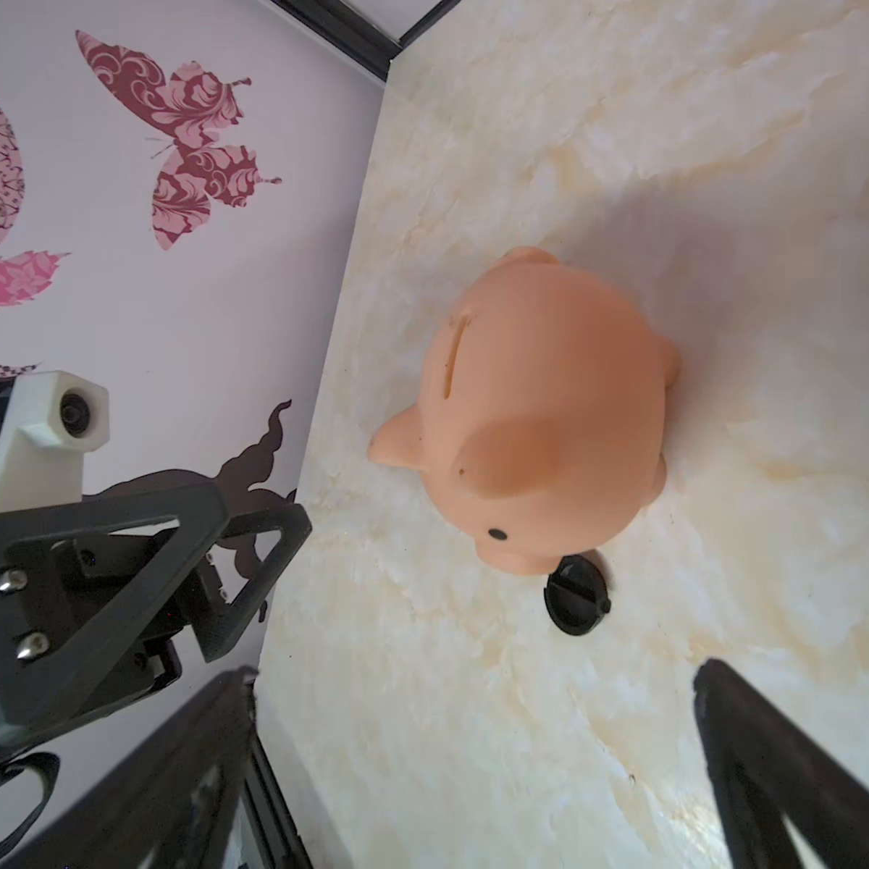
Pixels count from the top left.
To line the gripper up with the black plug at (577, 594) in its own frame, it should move 0.050m right and 0.090m down.
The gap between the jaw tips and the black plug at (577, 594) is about 0.154m.
